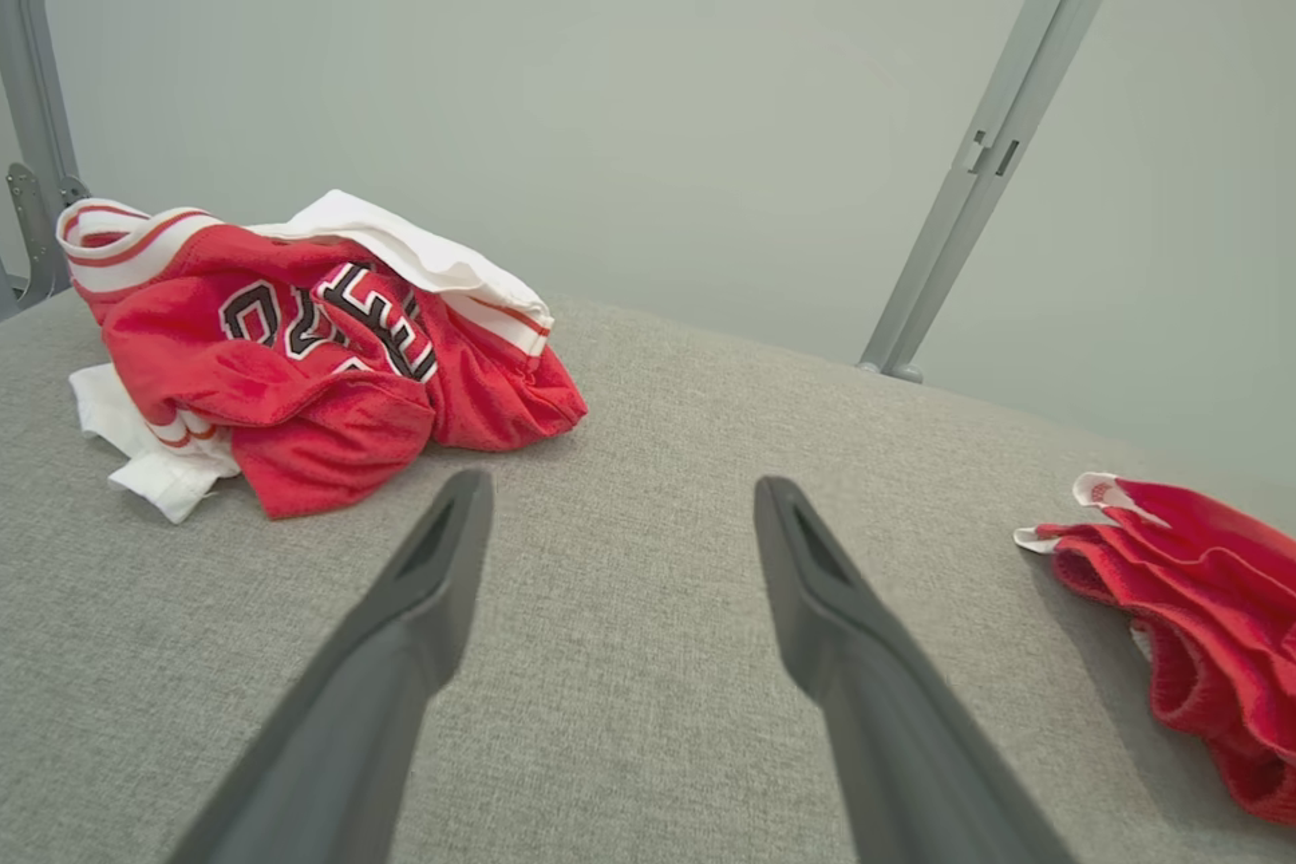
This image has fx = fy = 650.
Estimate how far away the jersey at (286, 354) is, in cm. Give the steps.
Physical size ~ 15.5 cm
Edge pixels: (112, 359), (551, 348)
Size in the image = sqrt((551 - 112)**2 + (359 - 348)**2) = 439 px
Distance from the camera = focal length * physical size / size in the image = 650 * 15.5 / 439 = 22.9 cm
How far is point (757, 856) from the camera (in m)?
0.174
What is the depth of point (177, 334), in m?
0.241
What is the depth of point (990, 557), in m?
0.283
